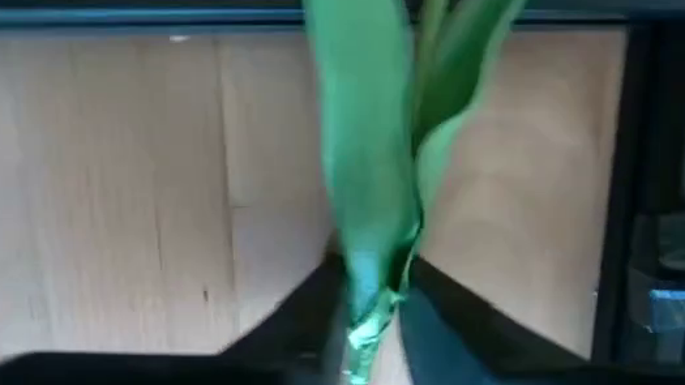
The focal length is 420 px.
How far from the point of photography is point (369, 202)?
0.291 feet

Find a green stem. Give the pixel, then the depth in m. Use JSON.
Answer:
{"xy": [358, 336], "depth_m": 0.094}

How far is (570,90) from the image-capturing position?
0.117m

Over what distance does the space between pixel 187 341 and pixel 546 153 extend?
11.2 cm

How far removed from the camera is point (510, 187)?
11.9 cm

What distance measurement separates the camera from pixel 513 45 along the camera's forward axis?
0.350ft

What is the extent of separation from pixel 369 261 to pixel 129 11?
73 millimetres

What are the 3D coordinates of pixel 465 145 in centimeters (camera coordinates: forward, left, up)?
(11.5, -3.3, 1.3)

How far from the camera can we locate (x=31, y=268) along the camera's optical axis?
0.345 ft

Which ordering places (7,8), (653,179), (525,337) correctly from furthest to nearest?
(653,179)
(7,8)
(525,337)

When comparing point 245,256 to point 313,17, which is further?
point 245,256

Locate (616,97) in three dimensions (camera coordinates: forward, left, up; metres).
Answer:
(0.119, -0.075, 0.026)

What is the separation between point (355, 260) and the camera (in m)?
0.091

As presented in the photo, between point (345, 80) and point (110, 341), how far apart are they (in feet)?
0.308

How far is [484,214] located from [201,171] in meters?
0.078

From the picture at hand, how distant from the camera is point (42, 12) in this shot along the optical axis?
8.7 cm

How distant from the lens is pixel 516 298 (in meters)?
0.125

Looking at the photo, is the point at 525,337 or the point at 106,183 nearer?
the point at 525,337
